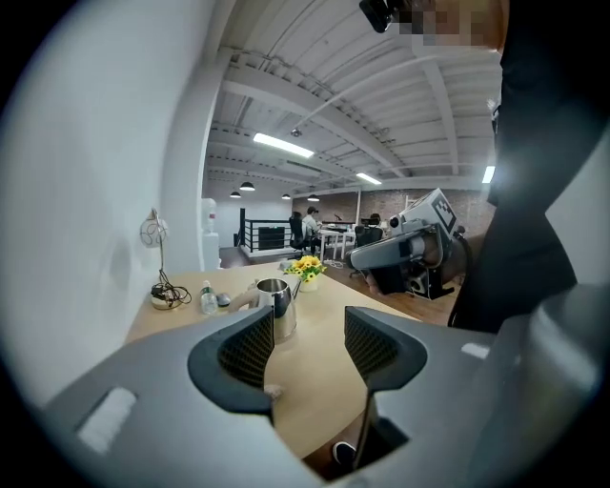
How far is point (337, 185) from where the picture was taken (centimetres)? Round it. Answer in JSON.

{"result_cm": 530}

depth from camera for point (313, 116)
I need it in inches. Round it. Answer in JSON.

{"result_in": 68}

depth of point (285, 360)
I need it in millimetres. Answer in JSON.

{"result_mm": 324}

